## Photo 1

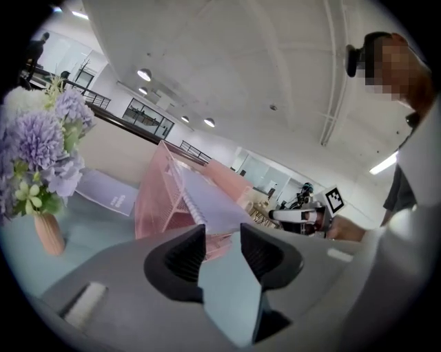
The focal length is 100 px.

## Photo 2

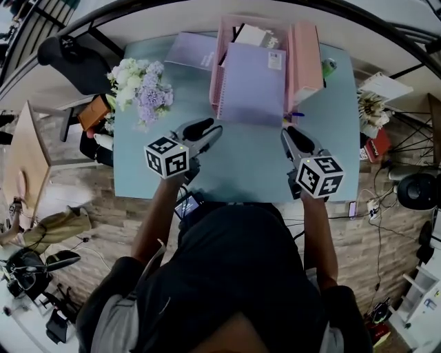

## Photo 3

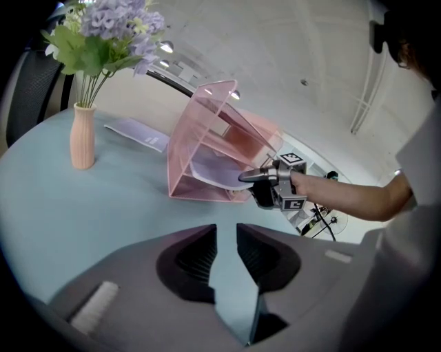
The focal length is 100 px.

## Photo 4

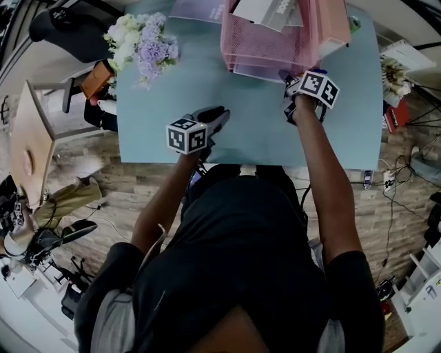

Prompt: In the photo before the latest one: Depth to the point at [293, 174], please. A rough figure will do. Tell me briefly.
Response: It's 23 cm away.

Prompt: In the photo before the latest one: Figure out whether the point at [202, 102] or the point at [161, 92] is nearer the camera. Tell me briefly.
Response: Pretty sure it's the point at [202, 102].

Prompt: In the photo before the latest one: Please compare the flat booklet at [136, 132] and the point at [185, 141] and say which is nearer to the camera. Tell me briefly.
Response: The point at [185, 141] sits closer.

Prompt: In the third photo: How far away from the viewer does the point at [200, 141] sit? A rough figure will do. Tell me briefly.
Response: The point at [200, 141] sits about 18 cm away.

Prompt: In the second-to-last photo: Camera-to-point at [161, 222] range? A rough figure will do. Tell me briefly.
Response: 17 cm, roughly.

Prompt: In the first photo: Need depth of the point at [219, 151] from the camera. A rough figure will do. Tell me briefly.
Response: 549 cm or so.

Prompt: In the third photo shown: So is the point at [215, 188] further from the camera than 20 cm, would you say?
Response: yes

